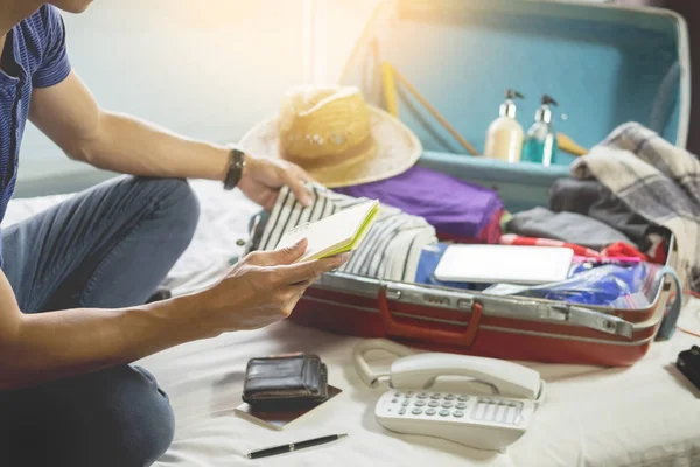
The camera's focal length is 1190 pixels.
the black pen_width: 0.01 m.
distance from camera to the white landline telephone: 1.56 m.
more distant: the straw hat or the white tablet: The straw hat.
the straw hat maximum length: 0.32 m.
farther object (the folded clothes at (375, 249) | the small notebook): The folded clothes.
longest extent of the white tablet: 0.20 m.
